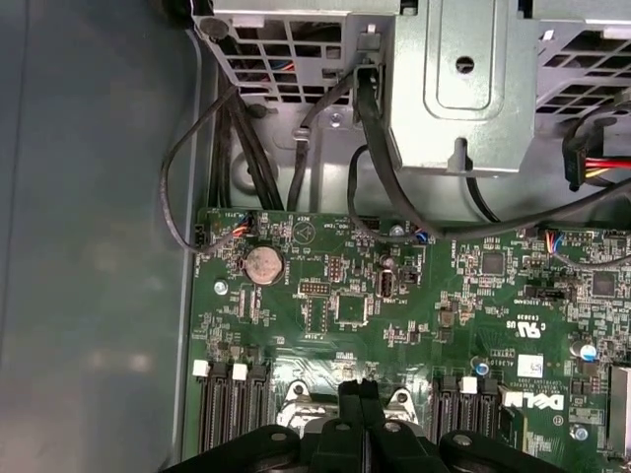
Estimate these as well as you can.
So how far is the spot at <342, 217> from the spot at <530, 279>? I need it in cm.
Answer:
10.5
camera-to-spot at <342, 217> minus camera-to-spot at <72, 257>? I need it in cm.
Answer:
9.2
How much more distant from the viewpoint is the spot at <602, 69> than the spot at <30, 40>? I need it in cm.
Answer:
6.1
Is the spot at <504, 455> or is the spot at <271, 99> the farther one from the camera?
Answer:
spot at <271, 99>
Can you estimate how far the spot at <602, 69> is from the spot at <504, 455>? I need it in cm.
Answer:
16.1
